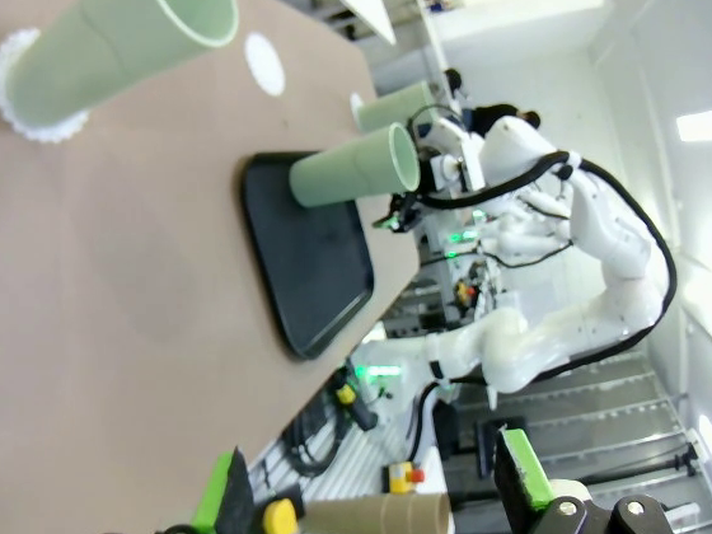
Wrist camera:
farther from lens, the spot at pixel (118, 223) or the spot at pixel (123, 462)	spot at pixel (118, 223)
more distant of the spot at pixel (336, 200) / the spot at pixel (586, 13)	spot at pixel (586, 13)
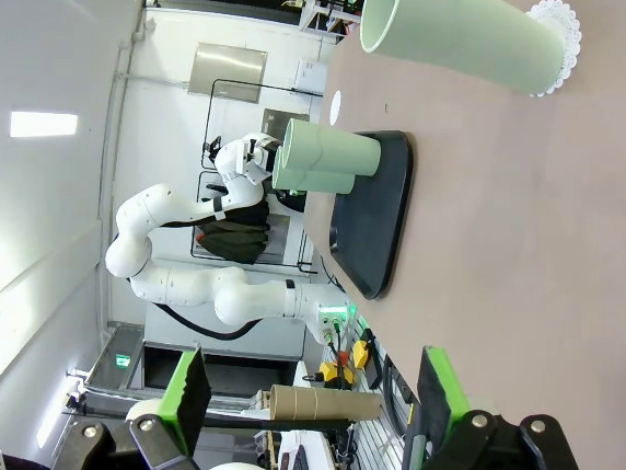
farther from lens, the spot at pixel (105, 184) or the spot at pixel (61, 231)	spot at pixel (105, 184)
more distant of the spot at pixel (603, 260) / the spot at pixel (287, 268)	spot at pixel (287, 268)
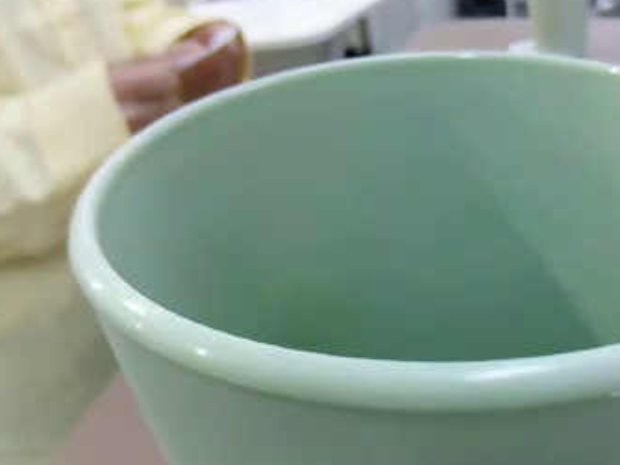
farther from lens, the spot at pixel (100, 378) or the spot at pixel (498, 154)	spot at pixel (100, 378)
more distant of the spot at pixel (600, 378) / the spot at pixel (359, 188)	spot at pixel (359, 188)
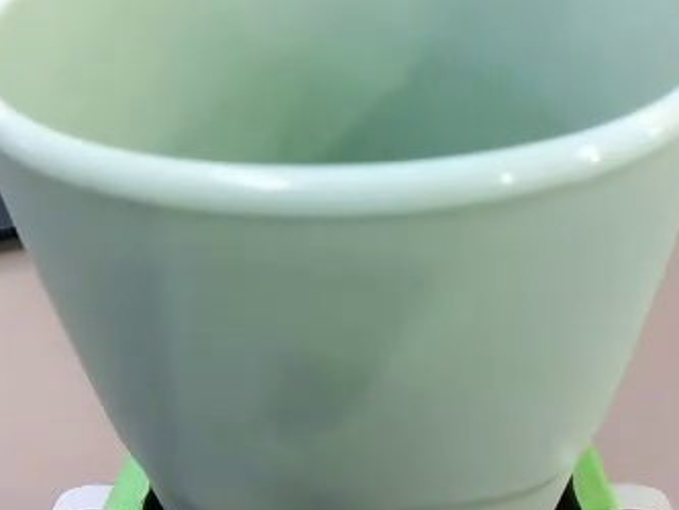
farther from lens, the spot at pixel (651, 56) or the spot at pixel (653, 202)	spot at pixel (651, 56)
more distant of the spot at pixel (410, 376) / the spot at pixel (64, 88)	spot at pixel (64, 88)
